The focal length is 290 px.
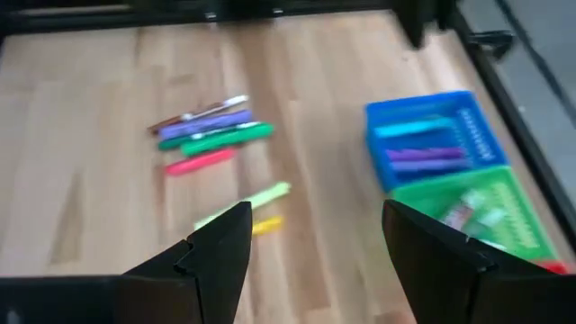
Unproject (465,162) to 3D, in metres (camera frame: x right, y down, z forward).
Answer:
(0.235, -0.001, 0.397)

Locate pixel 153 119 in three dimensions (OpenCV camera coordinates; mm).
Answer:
(-193, -61, 403)

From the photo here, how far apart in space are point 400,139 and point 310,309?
9.96 inches

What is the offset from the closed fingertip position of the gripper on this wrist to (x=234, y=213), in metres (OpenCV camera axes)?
(-0.029, -0.003, -0.016)

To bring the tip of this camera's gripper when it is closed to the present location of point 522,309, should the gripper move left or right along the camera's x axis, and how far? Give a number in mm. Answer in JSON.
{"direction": "right", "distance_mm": 28}

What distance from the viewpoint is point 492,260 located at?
62 mm

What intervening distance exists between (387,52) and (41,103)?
0.520m

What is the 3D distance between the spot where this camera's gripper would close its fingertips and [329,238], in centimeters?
26.1

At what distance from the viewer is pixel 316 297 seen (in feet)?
1.085

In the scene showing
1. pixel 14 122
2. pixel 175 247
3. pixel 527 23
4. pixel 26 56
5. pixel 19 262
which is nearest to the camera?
pixel 175 247

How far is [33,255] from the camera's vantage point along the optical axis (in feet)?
1.066

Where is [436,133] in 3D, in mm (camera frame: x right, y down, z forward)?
(207, -43, 422)

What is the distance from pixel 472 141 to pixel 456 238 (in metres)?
0.380

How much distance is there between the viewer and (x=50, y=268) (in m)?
0.321

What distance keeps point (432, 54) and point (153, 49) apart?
0.453 metres

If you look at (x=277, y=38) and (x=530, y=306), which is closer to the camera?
(x=530, y=306)

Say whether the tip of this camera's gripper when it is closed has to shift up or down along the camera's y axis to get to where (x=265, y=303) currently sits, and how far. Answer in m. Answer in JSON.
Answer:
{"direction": "down", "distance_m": 0.137}

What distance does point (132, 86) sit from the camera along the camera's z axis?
421mm

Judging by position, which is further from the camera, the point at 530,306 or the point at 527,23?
the point at 527,23

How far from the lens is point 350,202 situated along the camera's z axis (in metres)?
0.378

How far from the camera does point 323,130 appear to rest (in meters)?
0.417

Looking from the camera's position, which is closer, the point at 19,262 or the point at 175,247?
the point at 175,247

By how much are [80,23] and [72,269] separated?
0.369 m

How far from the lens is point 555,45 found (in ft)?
5.741

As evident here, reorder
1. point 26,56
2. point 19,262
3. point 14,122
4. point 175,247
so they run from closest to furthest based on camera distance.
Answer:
1. point 175,247
2. point 19,262
3. point 14,122
4. point 26,56

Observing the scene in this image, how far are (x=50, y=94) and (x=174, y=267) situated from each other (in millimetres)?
481

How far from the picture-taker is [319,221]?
0.365 meters
